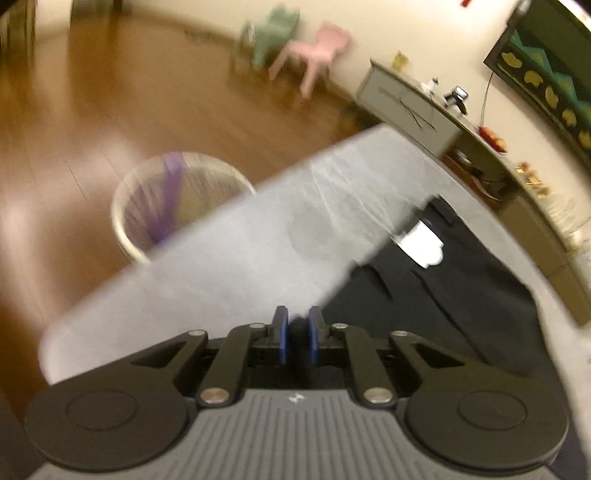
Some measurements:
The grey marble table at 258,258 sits 23.2 centimeters from the camera.
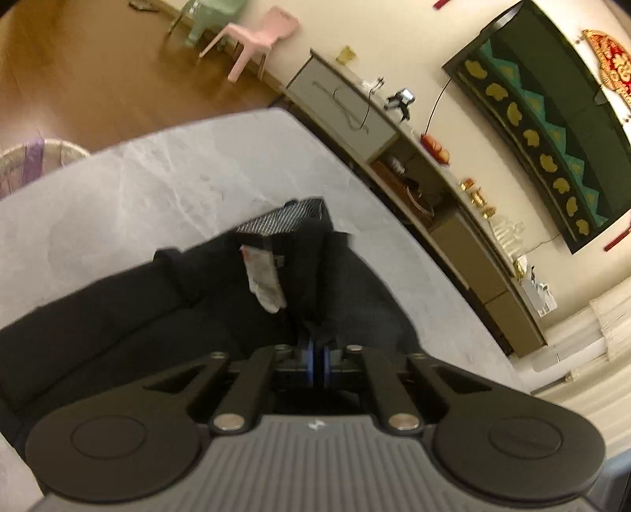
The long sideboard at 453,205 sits 145.0 centimeters from the camera.
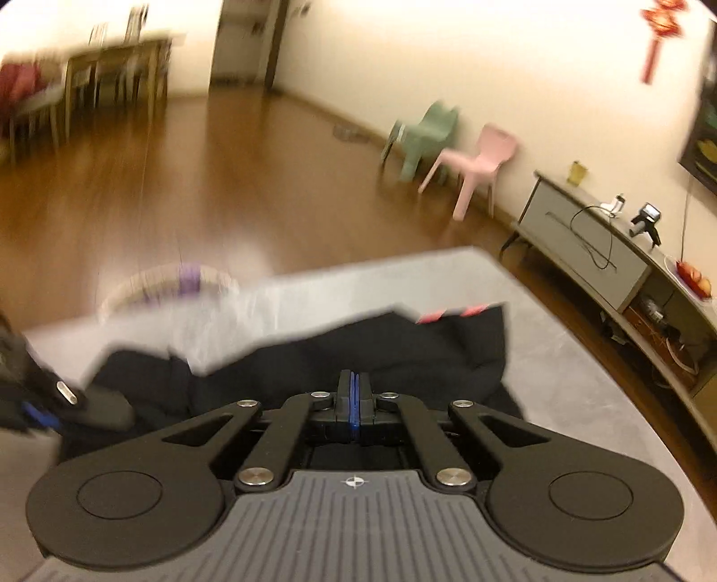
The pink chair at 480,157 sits 173.3 centimeters from the camera.
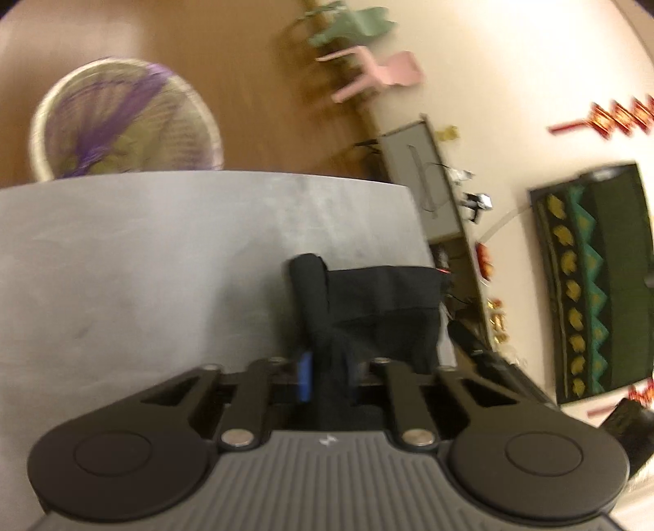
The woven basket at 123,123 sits 34.6 centimeters from the camera.
